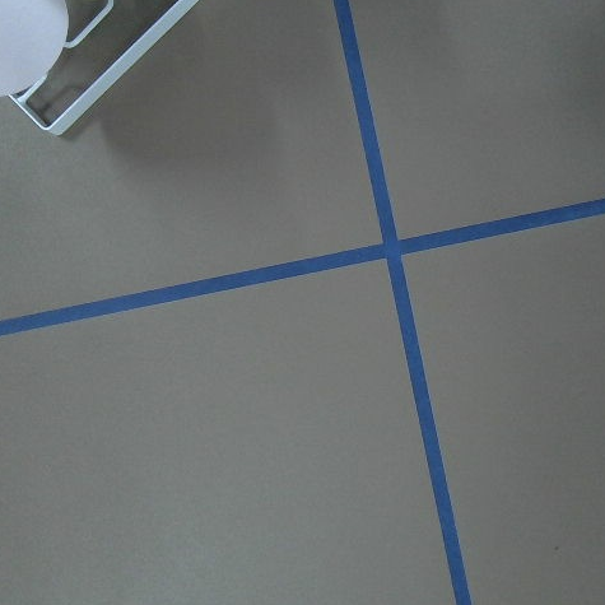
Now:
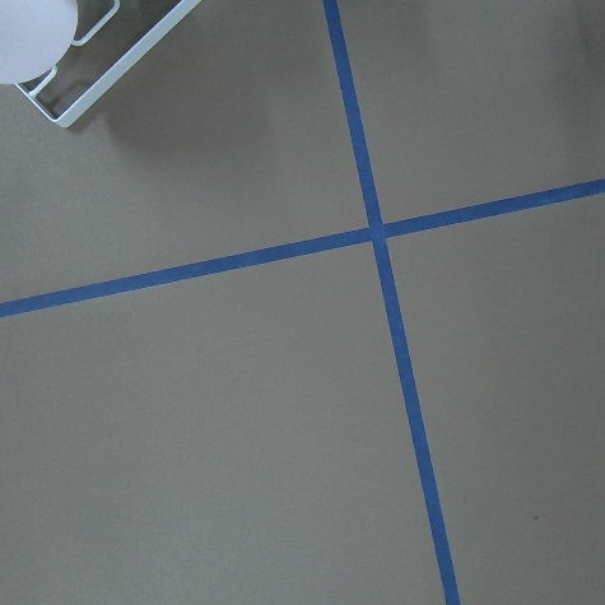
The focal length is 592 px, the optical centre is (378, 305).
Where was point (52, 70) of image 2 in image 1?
[43, 76]
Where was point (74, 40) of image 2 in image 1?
[66, 41]
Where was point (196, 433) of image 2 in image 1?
[201, 459]
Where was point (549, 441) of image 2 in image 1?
[571, 469]
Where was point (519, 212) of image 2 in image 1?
[542, 227]
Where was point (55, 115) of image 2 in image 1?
[47, 122]
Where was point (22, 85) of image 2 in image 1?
[12, 94]
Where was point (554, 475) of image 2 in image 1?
[576, 504]
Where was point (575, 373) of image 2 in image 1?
[599, 398]
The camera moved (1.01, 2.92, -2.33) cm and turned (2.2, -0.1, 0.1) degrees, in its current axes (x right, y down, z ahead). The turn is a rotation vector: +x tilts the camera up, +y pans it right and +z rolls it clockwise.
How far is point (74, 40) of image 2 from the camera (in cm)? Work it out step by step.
In image 1: (66, 41)
Lens distortion: small
Without the rotation = (66, 41) rotated by (-2.2, 0.1, -0.1) degrees = (72, 69)
Shift in y = 69 − 40 = 29 px
Pixels from centre = 69 − 305 = -236 px
Depth = (focal length × move down − pixels from centre × move ahead) / shift = (592 × 2.92 − (-236) × (-2.33)) / 29 = (1728.64 − 549.88) / 29 = 1178.76 / 29 = 40.6 cm
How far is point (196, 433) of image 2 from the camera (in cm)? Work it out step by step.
In image 1: (201, 459)
Lens distortion: small
Without the rotation = (201, 459) rotated by (-2.2, 0.1, -0.1) degrees = (201, 484)
Shift in y = 484 − 433 = 51 px
Pixels from centre = 484 − 305 = 179 px
Depth = (focal length × move down − pixels from centre × move ahead) / shift = (592 × 2.92 − 179 × (-2.33)) / 51 = (1728.64 − (-417.07)) / 51 = 2145.71 / 51 = 42.1 cm
